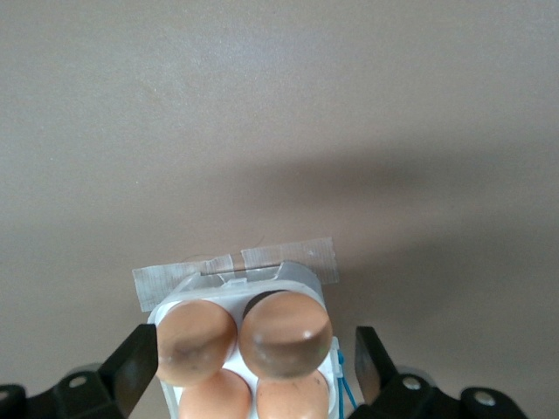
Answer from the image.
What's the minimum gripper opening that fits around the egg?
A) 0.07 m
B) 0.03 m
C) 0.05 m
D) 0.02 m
C)
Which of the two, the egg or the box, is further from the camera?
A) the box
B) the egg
A)
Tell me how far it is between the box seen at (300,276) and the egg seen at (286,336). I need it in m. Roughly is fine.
0.05 m
